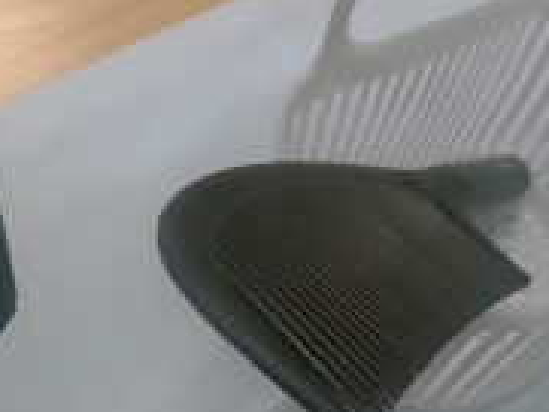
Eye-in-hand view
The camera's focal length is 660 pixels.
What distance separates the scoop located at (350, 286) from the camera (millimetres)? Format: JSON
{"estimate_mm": 109}
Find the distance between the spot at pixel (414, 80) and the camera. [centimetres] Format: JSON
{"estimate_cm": 20}
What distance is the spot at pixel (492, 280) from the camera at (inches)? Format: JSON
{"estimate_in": 6}
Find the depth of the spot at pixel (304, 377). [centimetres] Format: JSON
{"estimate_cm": 8}
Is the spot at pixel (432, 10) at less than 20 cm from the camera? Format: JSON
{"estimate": false}
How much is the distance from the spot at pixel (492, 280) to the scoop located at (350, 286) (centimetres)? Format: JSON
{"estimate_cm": 5}
